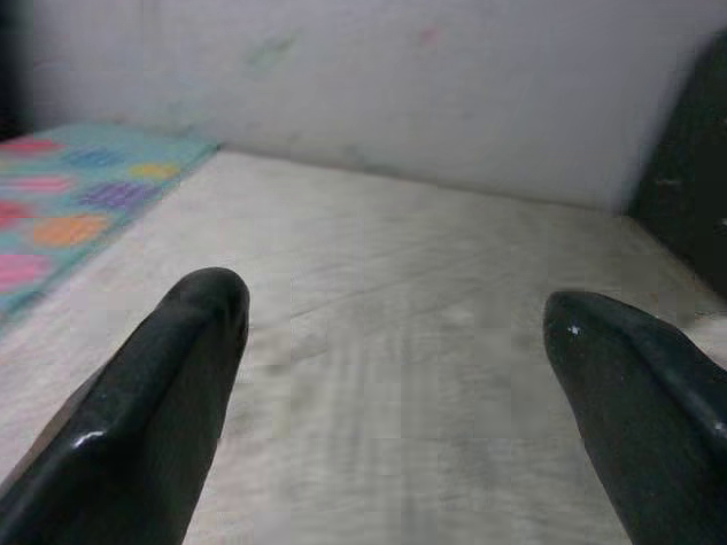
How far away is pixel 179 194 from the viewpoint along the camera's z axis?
1068 millimetres

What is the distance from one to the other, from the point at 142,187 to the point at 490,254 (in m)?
0.802

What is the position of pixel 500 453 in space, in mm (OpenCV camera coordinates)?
(170, 226, 574)

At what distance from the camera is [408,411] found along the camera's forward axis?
613mm

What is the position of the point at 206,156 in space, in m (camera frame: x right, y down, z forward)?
(-0.436, -0.322, 1.293)

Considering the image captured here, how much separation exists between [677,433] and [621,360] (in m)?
0.015

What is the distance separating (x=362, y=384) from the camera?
2.108ft

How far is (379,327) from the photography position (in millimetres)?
755

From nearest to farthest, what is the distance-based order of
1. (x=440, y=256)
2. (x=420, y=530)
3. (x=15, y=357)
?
1. (x=420, y=530)
2. (x=15, y=357)
3. (x=440, y=256)

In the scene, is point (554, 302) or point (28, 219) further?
point (28, 219)

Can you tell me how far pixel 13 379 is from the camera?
1.871 ft

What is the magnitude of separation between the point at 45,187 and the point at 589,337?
1.180 meters

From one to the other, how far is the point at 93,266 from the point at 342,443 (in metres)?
0.537

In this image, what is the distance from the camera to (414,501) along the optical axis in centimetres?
50.3

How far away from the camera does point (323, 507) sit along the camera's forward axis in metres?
0.483

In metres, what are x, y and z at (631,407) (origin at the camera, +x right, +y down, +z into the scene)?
(0.043, 0.022, 0.073)

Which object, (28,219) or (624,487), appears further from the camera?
(28,219)

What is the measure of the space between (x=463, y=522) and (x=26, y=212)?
0.945 m

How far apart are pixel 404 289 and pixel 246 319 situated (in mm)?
768

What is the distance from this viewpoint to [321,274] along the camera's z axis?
0.862 m

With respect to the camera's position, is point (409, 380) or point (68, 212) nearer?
point (409, 380)

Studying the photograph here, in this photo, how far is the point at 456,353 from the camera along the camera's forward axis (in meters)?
0.727

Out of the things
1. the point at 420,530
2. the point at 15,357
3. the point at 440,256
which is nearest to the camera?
the point at 420,530
